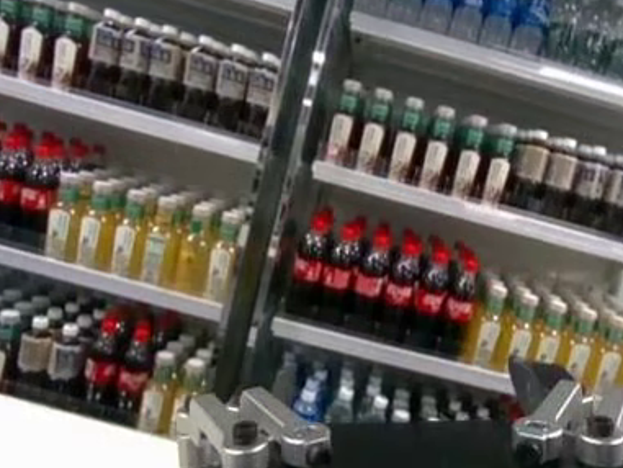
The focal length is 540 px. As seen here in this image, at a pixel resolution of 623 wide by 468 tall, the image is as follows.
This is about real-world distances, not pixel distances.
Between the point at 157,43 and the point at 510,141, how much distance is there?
0.803 metres

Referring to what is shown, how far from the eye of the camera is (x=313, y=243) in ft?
4.008

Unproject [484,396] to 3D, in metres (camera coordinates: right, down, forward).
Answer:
(0.462, 0.434, 1.378)

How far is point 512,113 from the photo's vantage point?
1.395 metres

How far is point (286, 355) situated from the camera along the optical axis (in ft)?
4.635

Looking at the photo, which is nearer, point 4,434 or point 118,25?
point 4,434

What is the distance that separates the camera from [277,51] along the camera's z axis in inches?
54.73

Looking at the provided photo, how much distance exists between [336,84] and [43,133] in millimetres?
802

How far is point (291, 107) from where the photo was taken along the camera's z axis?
3.622ft

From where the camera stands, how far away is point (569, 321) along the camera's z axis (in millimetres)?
1173

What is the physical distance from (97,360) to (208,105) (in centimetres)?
62.5

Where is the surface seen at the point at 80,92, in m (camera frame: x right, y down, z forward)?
(-0.501, -0.311, 1.297)

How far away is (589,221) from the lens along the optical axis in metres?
1.176

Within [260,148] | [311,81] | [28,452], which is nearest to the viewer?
[28,452]

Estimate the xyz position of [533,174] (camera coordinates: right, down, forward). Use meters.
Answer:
(0.501, -0.135, 1.169)

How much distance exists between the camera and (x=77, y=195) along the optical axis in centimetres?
129.5

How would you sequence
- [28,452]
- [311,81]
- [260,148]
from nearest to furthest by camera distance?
[28,452] → [311,81] → [260,148]

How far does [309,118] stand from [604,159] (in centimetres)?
66.6

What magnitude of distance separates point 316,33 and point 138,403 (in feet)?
2.961

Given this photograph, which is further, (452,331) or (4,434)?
(452,331)

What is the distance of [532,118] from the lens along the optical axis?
1.392 metres

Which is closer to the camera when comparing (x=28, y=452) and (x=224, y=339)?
(x=28, y=452)

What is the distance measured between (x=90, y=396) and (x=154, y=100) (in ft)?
2.249
